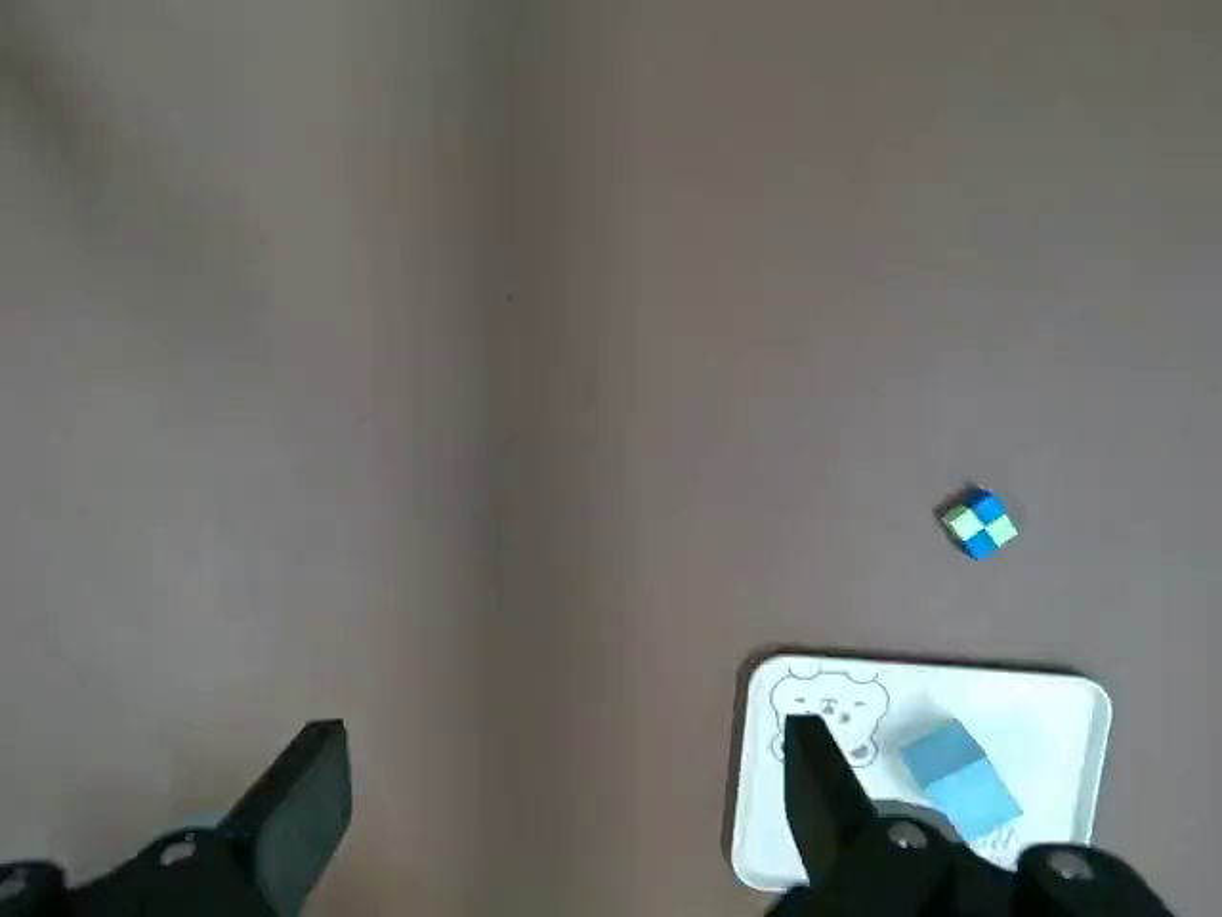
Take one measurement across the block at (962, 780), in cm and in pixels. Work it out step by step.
True span ≈ 5.5 cm
Edge pixels: (931, 801), (990, 762)
Apparent span = sqrt((990 - 931)^2 + (801 - 762)^2) = 71 px
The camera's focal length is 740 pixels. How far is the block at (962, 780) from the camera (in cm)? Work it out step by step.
Depth = focal length * true span / apparent span = 740 * 5.5 / 71 = 57.3 cm
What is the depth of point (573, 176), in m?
0.577
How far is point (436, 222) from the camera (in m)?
0.585
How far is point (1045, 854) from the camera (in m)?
0.092
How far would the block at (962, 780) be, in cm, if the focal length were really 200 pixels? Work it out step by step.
Depth = focal length * true span / apparent span = 200 * 5.5 / 71 = 15.5 cm
